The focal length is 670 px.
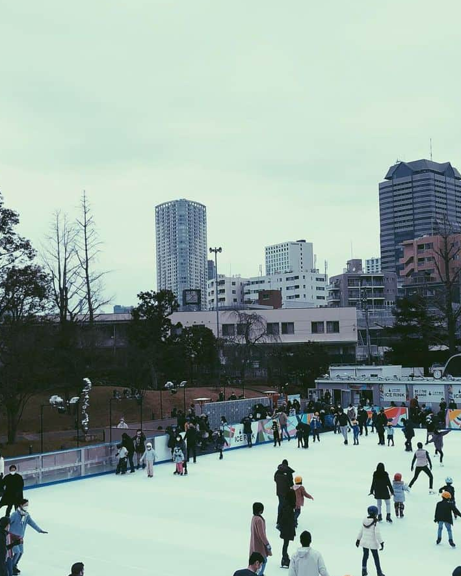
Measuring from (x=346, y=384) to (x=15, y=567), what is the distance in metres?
25.3

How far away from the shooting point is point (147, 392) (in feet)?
145

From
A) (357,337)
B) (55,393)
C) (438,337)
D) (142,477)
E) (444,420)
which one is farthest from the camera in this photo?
(357,337)

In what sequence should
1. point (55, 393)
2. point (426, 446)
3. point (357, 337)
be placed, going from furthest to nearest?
point (357, 337)
point (55, 393)
point (426, 446)

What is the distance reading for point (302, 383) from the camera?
168 ft

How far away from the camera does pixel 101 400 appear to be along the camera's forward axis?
42.1 meters

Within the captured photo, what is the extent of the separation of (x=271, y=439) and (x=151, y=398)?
59.2 feet

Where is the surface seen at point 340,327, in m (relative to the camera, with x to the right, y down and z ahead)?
(12.14, 4.40, 73.54)

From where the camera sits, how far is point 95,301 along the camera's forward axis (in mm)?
43649

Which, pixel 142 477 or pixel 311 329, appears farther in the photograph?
pixel 311 329

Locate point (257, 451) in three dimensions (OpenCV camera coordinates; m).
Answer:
(0.98, 5.86, 23.50)

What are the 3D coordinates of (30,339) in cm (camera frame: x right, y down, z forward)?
(-905, 236, 3002)

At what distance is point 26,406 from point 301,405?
1826 cm

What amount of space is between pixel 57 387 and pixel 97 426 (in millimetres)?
3507

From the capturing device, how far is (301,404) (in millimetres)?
33131

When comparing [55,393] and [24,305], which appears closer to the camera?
[24,305]

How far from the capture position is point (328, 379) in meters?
34.4

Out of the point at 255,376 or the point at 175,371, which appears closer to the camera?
the point at 175,371

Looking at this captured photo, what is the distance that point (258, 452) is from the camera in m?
23.3

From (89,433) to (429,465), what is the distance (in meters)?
20.2

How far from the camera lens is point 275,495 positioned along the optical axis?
15.9 metres

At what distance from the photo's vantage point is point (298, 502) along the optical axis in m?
11.2

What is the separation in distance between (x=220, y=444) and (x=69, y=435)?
1201cm
